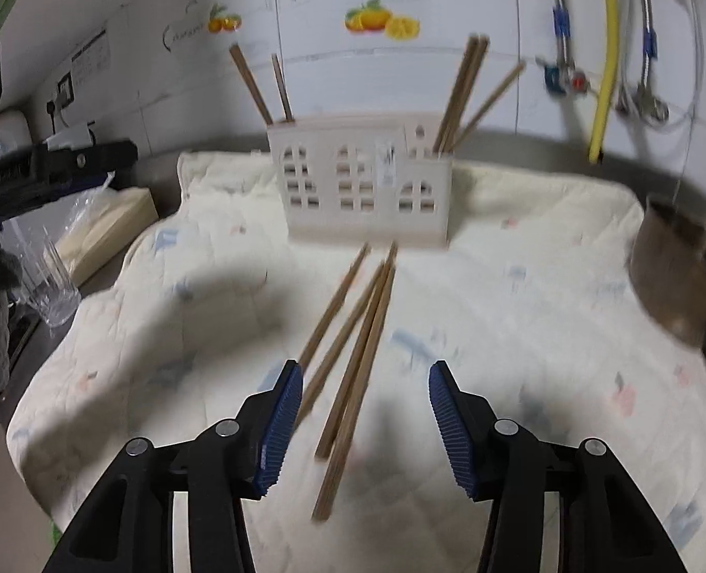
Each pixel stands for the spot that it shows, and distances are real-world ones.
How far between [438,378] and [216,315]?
0.801ft

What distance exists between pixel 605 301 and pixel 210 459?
1.132 ft

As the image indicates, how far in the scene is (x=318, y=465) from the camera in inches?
6.69

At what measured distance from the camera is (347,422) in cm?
18.9

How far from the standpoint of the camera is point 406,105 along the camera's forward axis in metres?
0.382

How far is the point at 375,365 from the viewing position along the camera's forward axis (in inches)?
8.98

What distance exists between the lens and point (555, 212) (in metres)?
0.362

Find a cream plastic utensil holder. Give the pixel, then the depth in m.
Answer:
(365,185), 0.310 m

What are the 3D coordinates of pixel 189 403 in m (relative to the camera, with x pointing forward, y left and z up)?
(0.211, 0.128, -0.090)

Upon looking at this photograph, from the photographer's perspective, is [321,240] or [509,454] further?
[321,240]

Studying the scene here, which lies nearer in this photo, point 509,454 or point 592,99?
point 509,454

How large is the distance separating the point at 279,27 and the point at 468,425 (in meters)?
0.506

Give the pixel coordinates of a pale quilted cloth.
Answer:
(519,350)

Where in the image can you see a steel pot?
(685, 278)

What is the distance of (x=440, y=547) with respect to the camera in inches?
4.76

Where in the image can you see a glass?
[52,289]

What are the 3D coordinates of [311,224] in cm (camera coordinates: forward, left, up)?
(35.8, 4.7, 7.2)

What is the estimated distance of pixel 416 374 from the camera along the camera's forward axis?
8.61 inches

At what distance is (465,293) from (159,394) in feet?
0.936

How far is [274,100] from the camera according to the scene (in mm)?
415

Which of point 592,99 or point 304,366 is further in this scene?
point 592,99
